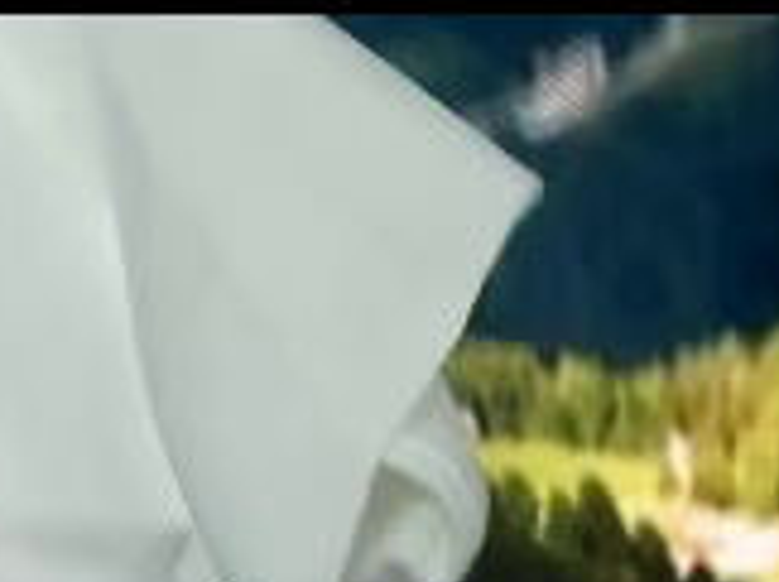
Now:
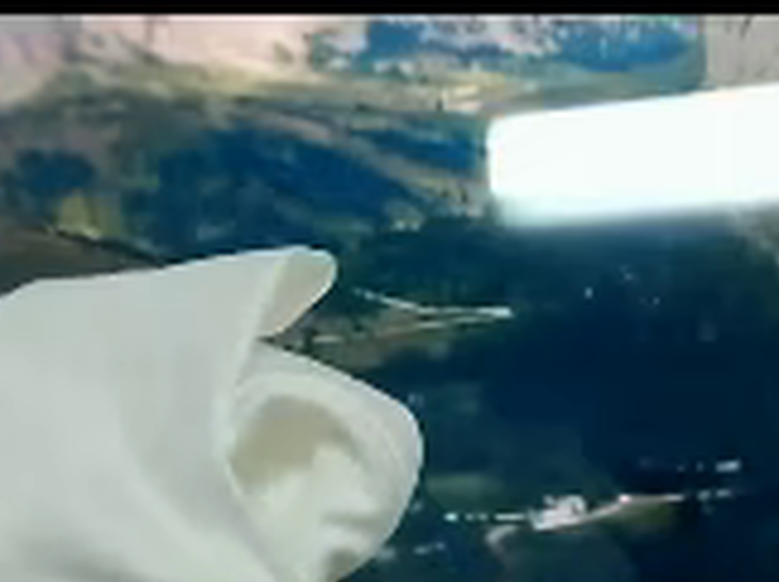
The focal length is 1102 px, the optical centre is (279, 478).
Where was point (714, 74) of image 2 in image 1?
out of view
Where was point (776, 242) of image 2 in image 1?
out of view
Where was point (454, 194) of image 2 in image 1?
out of view
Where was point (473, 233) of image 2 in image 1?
out of view
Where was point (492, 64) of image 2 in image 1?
out of view
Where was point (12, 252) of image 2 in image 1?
out of view
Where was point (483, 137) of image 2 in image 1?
out of view
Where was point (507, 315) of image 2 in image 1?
out of view
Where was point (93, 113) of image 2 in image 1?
out of view
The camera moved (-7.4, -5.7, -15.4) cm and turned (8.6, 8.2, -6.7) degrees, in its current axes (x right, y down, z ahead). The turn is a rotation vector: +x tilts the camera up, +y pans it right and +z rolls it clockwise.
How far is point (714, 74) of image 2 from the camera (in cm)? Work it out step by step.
Same point in image 1: out of view, so can't triangulate
Depth by eye ≈ 45.3 cm
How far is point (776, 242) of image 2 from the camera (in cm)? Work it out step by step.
Same point in image 1: out of view, so can't triangulate
Depth by eye ≈ 43.8 cm
